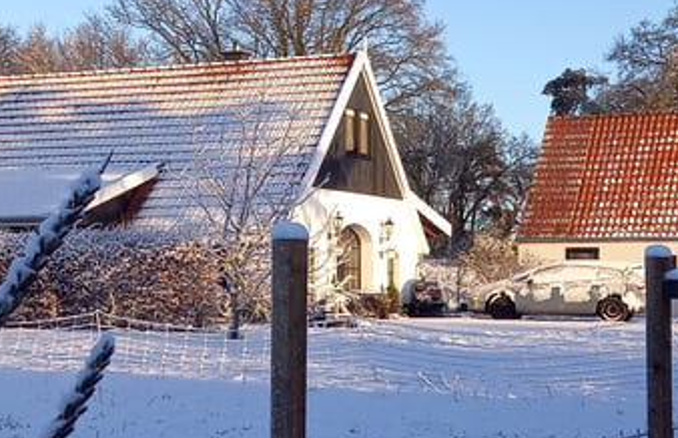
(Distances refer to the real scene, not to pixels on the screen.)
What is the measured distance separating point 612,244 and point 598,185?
2213 millimetres

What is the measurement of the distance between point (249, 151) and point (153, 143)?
14.4ft

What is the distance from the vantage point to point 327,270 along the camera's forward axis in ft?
82.9

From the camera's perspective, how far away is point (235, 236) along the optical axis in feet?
74.9

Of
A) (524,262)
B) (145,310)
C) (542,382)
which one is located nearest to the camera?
(542,382)

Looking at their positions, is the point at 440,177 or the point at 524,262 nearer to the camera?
the point at 524,262

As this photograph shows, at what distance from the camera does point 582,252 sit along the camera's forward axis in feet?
111

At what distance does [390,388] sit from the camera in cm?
1426

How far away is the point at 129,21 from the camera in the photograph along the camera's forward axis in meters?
45.9

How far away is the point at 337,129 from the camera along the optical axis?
95.0 feet

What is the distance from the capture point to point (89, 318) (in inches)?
865

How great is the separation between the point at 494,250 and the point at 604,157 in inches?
154

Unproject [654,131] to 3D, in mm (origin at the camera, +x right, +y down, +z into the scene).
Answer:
(8183, -2271, 36058)

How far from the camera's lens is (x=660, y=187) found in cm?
3436

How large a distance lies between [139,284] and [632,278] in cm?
1134

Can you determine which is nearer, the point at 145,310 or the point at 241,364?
the point at 241,364

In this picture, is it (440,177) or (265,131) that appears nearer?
(265,131)

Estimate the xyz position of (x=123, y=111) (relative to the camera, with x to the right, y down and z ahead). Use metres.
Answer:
(-4.93, -2.46, 30.57)

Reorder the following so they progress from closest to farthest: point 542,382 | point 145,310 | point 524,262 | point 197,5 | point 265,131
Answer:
1. point 542,382
2. point 145,310
3. point 265,131
4. point 524,262
5. point 197,5

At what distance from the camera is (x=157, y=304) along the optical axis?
22446 millimetres

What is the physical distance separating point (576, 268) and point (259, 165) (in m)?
8.02

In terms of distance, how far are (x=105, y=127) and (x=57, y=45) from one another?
21431mm

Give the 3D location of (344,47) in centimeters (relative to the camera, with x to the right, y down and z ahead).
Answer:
(14, -553, 4368)
